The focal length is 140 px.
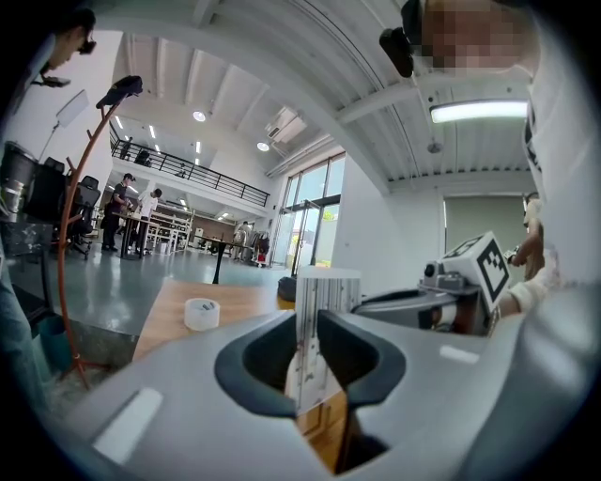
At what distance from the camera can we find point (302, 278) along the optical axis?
107 mm

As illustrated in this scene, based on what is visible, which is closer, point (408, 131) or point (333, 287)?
point (333, 287)

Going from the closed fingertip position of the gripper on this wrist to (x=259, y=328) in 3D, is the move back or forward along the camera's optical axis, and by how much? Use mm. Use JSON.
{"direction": "back", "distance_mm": 35}

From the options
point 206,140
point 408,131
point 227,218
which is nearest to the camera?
point 408,131

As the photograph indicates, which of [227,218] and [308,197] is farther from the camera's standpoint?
[227,218]

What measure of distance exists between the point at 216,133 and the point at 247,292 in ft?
19.256

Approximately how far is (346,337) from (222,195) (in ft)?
18.550

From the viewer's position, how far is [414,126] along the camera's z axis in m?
1.232

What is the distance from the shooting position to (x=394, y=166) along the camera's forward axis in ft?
7.056

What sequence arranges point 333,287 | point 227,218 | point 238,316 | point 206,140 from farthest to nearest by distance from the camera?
1. point 227,218
2. point 206,140
3. point 238,316
4. point 333,287

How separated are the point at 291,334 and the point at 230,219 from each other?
6401 millimetres

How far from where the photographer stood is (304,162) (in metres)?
4.649

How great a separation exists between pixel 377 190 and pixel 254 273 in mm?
3526

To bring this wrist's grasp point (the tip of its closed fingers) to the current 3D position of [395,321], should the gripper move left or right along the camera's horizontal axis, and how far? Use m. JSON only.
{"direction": "right", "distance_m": 0.077}

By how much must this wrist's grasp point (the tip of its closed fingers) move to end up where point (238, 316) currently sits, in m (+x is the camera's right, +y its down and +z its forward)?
(-0.243, 0.231, 0.359)

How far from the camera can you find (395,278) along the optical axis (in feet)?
7.614

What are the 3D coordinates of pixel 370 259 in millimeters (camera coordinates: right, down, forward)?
(1415, 406, 2751)

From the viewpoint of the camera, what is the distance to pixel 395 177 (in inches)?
95.72

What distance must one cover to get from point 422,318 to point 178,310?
61.3cm

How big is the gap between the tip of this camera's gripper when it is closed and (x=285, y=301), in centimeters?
70.5

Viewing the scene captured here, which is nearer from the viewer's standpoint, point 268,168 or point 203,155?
point 203,155

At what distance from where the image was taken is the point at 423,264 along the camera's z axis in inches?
79.86

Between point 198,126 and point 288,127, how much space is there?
10.179 ft

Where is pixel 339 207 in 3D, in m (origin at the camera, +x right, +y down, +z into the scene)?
(0.971, -0.855, 3.550)

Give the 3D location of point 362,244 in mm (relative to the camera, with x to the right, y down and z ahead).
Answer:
(1303, 99, 2940)

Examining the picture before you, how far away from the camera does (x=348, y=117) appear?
132.1 centimetres

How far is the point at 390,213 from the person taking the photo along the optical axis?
2.588 meters
